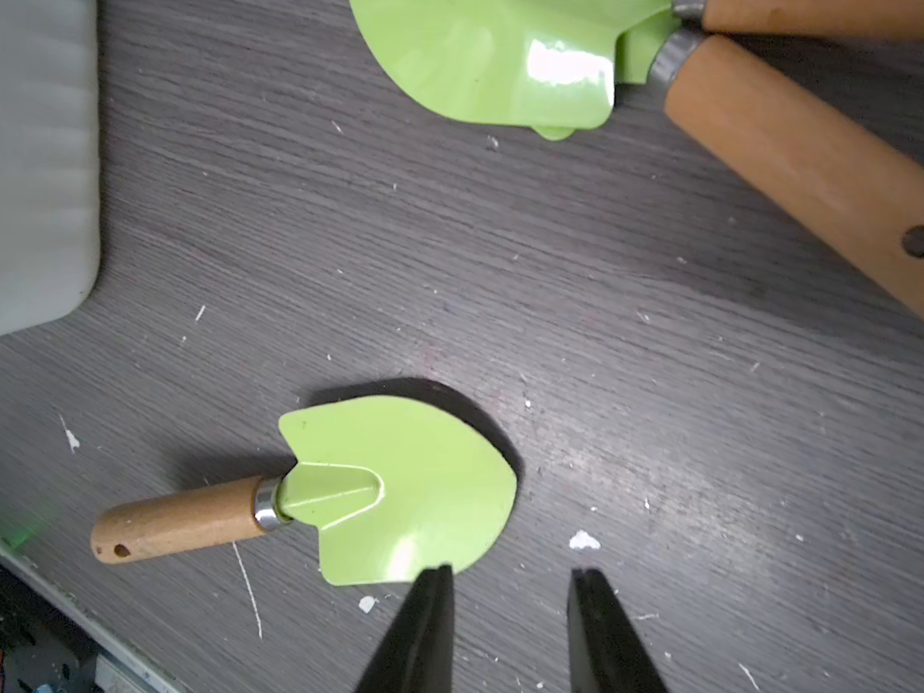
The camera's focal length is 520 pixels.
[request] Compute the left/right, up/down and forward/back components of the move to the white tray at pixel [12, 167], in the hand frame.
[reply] 7.6 inches to the left, 1.6 inches up, 5.1 inches forward.
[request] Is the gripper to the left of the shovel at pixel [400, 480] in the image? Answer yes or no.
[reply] No.
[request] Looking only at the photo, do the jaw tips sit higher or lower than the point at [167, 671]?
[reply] Higher.
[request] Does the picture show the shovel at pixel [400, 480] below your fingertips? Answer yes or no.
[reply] No.
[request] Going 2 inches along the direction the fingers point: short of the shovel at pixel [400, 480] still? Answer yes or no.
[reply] Yes.
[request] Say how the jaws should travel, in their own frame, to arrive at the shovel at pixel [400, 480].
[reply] 1.8 inches to the left, 2.2 inches down, 3.2 inches forward.
